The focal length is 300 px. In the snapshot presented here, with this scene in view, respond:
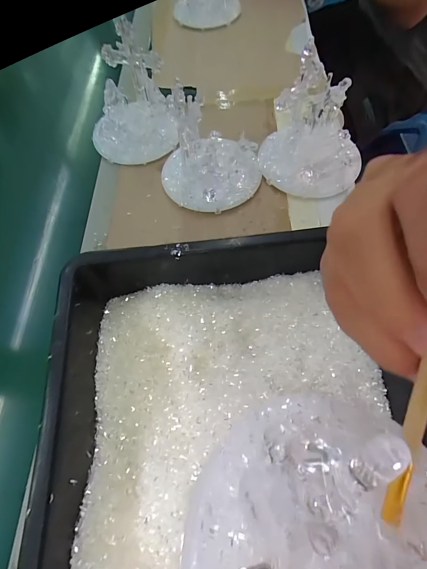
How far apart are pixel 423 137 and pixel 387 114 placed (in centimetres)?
25.9

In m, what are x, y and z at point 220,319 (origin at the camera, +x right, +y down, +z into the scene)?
(0.006, 0.033, 0.284)

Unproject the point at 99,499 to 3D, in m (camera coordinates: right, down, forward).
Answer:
(-0.082, 0.154, 0.219)

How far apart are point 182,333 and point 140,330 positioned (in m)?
0.038

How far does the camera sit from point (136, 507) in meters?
0.214

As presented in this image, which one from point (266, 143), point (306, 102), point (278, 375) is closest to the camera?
point (278, 375)

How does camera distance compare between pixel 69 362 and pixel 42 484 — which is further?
pixel 69 362

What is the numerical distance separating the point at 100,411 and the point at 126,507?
7.3 centimetres

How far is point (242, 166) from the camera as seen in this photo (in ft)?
1.280

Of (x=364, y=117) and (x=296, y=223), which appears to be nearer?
(x=296, y=223)

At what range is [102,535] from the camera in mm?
202

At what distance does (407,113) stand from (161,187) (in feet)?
2.449

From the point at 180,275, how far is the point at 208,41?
1.809 feet

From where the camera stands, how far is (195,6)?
599 millimetres

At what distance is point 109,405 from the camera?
25.7 centimetres

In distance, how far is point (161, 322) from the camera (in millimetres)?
277

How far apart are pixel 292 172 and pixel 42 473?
38.3 centimetres

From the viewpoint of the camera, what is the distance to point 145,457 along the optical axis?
0.231m

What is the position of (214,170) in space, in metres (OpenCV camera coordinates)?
(0.001, -0.134, 0.358)

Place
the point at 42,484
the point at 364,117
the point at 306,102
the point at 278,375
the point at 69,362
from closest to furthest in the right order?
the point at 42,484
the point at 69,362
the point at 278,375
the point at 306,102
the point at 364,117

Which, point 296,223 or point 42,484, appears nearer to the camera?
point 42,484

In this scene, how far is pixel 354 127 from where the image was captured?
2.408 feet

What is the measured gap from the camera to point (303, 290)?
0.290 metres
